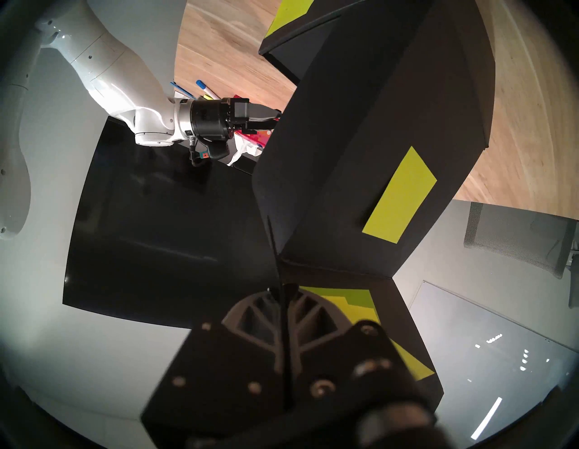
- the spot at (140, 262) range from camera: 103.1 centimetres
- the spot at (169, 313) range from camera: 114.7 centimetres
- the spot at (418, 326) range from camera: 231.5 centimetres
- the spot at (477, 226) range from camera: 83.7 centimetres
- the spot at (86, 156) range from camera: 87.2 centimetres
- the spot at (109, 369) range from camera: 113.0 centimetres
